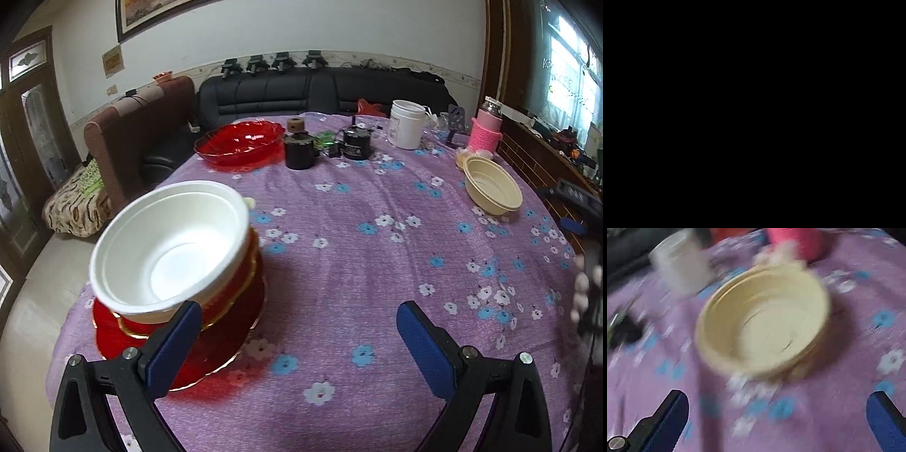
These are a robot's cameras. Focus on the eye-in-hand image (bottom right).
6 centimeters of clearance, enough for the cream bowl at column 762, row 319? No
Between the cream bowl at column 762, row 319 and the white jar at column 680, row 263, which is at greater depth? The white jar
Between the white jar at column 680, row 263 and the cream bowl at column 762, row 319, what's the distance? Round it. 19 centimeters
